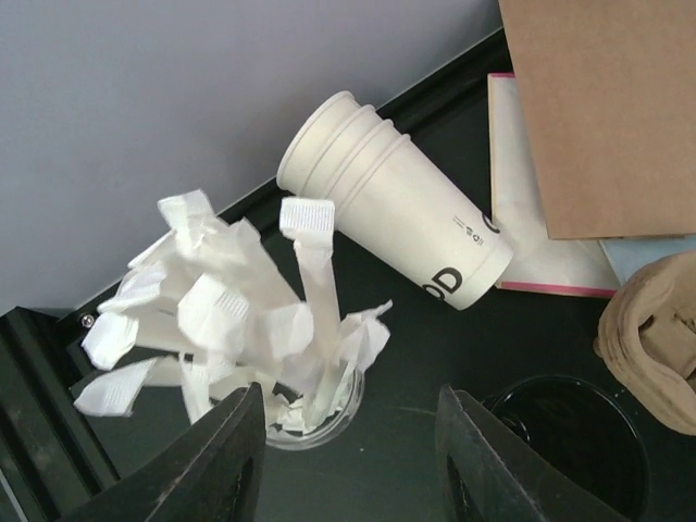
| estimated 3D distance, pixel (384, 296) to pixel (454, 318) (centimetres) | 5.7 |
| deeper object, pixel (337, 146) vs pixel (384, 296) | pixel (384, 296) |
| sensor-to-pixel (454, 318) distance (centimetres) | 33.4 |
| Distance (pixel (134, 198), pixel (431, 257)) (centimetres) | 21.7 |
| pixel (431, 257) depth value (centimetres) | 28.1 |
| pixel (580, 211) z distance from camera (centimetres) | 32.0 |
